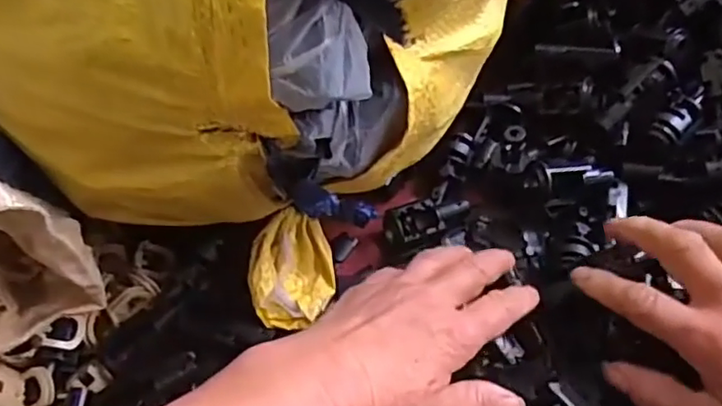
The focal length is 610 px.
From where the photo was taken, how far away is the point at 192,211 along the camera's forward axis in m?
0.293

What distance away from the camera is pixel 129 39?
20.0cm

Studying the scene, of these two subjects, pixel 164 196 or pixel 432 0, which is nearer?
pixel 432 0

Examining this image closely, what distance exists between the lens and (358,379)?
0.243 meters

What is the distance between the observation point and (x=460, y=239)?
37.7 cm

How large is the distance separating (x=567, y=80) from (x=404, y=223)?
145 millimetres

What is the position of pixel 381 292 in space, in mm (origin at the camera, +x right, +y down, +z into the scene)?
(10, 43, 291)

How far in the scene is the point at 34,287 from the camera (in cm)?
30.9

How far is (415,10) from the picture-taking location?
0.235m

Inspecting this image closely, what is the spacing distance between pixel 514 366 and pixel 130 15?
0.805 feet

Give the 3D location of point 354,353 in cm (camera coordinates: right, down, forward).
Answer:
(-0.3, 6.2, 25.0)

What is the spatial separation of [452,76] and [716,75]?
0.197 m

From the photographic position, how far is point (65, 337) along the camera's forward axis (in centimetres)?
32.4

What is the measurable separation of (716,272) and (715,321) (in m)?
0.024

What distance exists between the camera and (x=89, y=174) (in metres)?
0.274

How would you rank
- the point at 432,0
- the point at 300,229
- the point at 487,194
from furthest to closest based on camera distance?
the point at 487,194
the point at 300,229
the point at 432,0

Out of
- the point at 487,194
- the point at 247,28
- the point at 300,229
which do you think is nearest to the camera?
the point at 247,28

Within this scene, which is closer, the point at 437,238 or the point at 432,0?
the point at 432,0

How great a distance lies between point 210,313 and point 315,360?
0.124 metres

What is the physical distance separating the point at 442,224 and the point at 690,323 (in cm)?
14.4

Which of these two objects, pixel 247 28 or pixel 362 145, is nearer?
pixel 247 28

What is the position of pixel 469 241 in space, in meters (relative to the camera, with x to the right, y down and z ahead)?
(0.067, 0.024, 0.374)

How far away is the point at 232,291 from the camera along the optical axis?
34.3 centimetres
